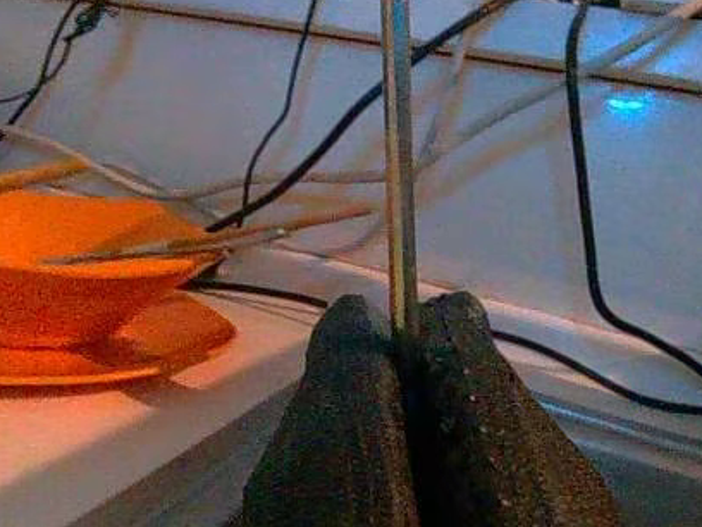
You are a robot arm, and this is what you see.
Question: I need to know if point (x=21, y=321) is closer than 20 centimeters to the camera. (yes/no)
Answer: no

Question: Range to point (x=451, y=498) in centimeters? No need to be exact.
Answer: 7

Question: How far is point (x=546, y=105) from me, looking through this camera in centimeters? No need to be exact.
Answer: 45

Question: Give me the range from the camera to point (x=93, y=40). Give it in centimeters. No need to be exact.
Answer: 57

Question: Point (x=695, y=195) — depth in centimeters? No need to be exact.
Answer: 42

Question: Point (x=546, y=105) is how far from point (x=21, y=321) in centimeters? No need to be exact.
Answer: 33

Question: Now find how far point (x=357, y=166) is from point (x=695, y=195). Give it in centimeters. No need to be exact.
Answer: 22

